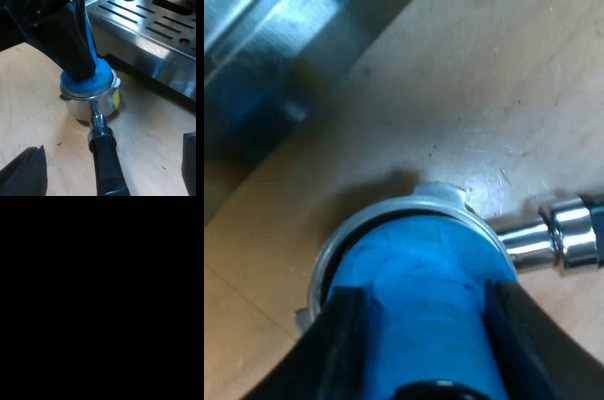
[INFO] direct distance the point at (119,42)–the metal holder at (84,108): 9 centimetres
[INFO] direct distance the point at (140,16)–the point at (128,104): 11 centimetres
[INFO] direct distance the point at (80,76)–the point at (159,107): 10 centimetres
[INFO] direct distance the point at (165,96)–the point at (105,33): 10 centimetres
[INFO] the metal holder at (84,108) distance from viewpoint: 24 centimetres
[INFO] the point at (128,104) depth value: 28 centimetres
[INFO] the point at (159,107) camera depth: 27 centimetres
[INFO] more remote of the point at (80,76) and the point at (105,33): the point at (105,33)
